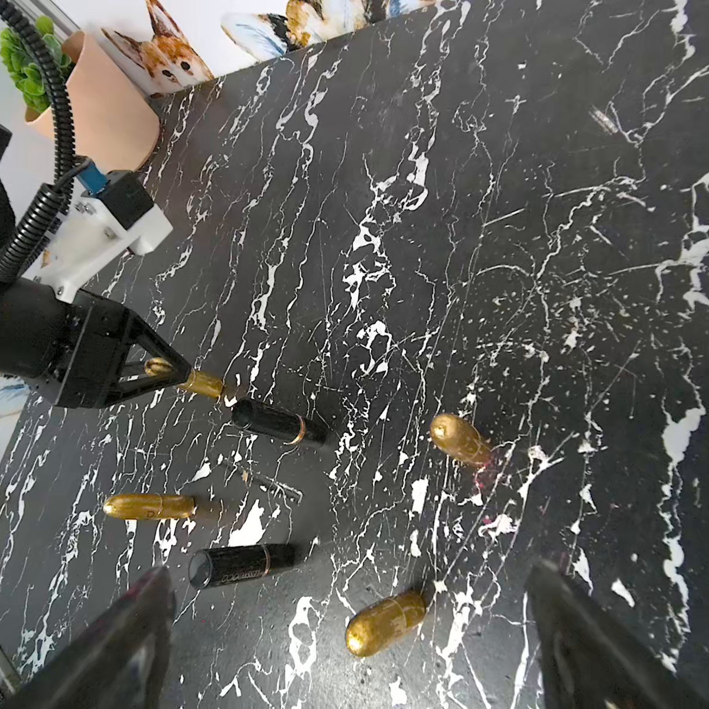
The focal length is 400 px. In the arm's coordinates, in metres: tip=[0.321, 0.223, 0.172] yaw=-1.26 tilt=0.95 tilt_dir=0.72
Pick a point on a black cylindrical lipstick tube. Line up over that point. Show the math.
Black cylindrical lipstick tube: pixel (243, 565)
Where the gripper would land: (494, 554)
Error right in the picture ≈ -0.138 m
Error up in the picture ≈ -0.008 m
Picture right, in the arm's axes = (cos(yaw), sin(yaw)) = (cos(-1.26), sin(-1.26)) = (0.306, -0.952)
Picture up, in the arm's axes = (-sin(yaw), cos(yaw)) = (0.952, 0.306)
Move = error right × picture right + error up × picture up = -0.138 × (0.306, -0.952) + (-0.008) × (0.952, 0.306) = (-0.050, 0.129) m
Target = tip + move = (0.321, 0.223) + (-0.050, 0.129) = (0.271, 0.352) m
Length of the move = √((-0.050)² + 0.129²) = 0.138 m
Already lined up (within 0.02 m)? 0.138 ≥ 0.02, so no
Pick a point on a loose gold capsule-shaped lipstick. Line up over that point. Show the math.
Loose gold capsule-shaped lipstick: pixel (386, 622)
Where the gripper would land: (494, 554)
Error right in the picture ≈ -0.044 m
Error up in the picture ≈ -0.028 m
Picture right, in the arm's axes = (cos(yaw), sin(yaw)) = (cos(-1.26), sin(-1.26)) = (0.306, -0.952)
Picture up, in the arm's axes = (-sin(yaw), cos(yaw)) = (0.952, 0.306)
Move = error right × picture right + error up × picture up = -0.044 × (0.306, -0.952) + (-0.028) × (0.952, 0.306) = (-0.040, 0.033) m
Target = tip + move = (0.321, 0.223) + (-0.040, 0.033) = (0.281, 0.256) m
Length of the move = √((-0.040)² + 0.033²) = 0.052 m
Already lined up (within 0.02 m)? 0.052 ≥ 0.02, so no
